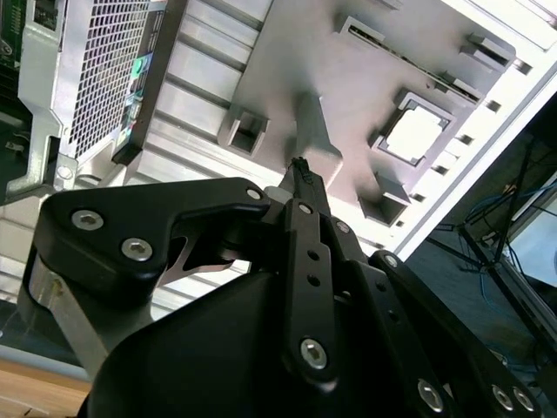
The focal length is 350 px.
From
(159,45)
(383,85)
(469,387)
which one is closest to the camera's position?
(469,387)

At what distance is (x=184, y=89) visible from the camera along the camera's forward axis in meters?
0.340

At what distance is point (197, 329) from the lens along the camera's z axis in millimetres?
67

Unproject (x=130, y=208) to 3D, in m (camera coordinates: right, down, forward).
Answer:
(-0.036, 0.001, 0.085)

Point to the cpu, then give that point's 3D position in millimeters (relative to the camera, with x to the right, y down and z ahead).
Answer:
[415,136], at (135, -69, 336)

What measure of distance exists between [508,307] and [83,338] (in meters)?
2.023

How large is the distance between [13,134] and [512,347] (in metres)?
2.278

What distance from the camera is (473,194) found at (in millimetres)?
1315

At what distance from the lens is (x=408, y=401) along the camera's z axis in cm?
6.4

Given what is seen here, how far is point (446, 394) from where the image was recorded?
0.230 ft

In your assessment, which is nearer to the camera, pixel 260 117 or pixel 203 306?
pixel 203 306

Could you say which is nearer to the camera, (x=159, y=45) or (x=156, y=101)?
(x=159, y=45)

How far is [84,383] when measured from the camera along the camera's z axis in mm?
851

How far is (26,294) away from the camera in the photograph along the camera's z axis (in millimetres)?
84

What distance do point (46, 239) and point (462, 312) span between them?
1933mm

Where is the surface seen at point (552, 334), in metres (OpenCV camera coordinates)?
(0.836, 0.391, 1.037)

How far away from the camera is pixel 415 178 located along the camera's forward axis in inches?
14.87

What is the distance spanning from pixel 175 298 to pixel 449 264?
1368mm
